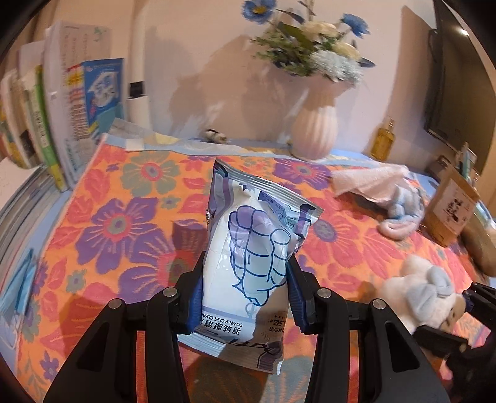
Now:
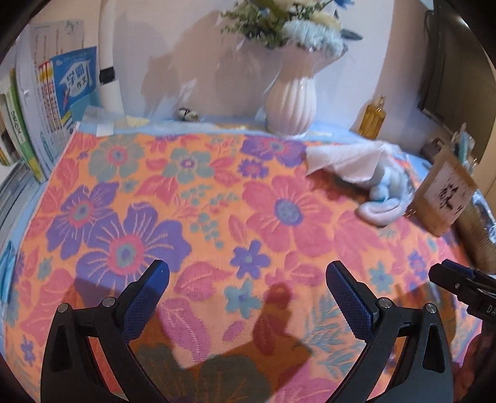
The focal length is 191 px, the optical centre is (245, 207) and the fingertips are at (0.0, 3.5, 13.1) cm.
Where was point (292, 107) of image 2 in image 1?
[316, 134]
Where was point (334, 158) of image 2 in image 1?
[358, 182]
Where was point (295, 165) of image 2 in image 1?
[323, 188]
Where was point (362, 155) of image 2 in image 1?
[383, 178]
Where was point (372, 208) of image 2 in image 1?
[391, 225]
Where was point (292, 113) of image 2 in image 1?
[317, 139]
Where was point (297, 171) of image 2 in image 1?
[326, 194]
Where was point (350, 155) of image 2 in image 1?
[373, 178]
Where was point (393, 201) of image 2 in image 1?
[408, 217]
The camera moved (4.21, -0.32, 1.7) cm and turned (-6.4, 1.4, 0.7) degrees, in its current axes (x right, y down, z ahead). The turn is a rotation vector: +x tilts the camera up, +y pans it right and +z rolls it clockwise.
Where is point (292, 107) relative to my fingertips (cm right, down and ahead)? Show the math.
Same point in image 1: (316, 134)
Lens distortion: too large to triangulate
Depth by eye ≈ 27.3 cm
Right of the camera ≈ 7.5 cm
Down from the camera ≈ -16.1 cm
From the fingertips = (right, down, depth) - fingertips = (7.5, -16.1, 27.3) - (0.0, 3.5, 13.1) = (7.5, -19.6, 14.2) cm
Between the fingers? no
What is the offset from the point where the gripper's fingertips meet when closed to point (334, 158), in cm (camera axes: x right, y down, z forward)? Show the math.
Same point in image 1: (358, 182)
Lens distortion: too large to triangulate
Depth by eye ≈ 21.3 cm
Right of the camera ≈ 10.9 cm
Down from the camera ≈ -6.0 cm
From the fingertips = (right, down, depth) - fingertips = (10.9, -6.0, 21.3) - (0.0, 3.5, 13.1) = (10.9, -9.5, 8.2) cm
Between the fingers? no
